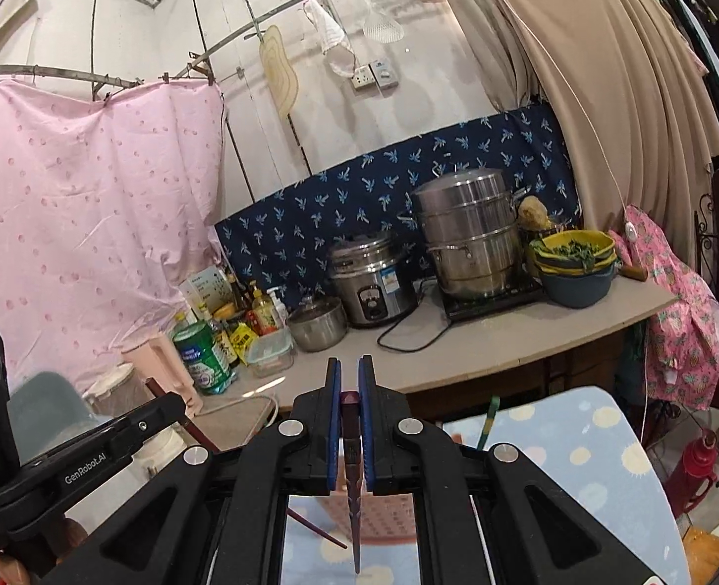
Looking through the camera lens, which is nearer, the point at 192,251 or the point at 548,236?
the point at 548,236

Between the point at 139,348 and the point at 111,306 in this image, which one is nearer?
the point at 139,348

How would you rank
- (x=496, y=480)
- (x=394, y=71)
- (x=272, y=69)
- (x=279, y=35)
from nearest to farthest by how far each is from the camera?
(x=496, y=480)
(x=279, y=35)
(x=272, y=69)
(x=394, y=71)

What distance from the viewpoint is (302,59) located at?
1016 mm

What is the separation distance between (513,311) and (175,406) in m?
0.786

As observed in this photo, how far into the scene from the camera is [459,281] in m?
0.784

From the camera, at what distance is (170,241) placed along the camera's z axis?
96.0 cm

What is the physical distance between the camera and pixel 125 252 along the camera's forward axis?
738mm

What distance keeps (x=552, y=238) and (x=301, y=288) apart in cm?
98.4

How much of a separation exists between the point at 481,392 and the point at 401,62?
1.223m

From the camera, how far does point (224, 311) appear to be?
1.099 metres

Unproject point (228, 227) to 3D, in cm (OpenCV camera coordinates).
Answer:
(-56.0, -28.0, 120.9)

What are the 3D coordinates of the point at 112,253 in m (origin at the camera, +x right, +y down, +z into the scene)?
(-0.729, -0.116, 0.684)

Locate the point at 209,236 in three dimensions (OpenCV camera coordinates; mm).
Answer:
(-632, -238, 1177)

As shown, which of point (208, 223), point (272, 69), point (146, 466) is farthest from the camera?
point (208, 223)

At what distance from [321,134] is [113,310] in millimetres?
998

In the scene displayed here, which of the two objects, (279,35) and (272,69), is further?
(272,69)

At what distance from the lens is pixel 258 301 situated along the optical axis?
3.595ft

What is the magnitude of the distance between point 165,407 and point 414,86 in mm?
1289

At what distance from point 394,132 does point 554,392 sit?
1077mm

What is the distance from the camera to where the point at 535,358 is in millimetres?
559

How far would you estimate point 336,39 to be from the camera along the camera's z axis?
753 mm

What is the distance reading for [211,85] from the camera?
3.318 ft
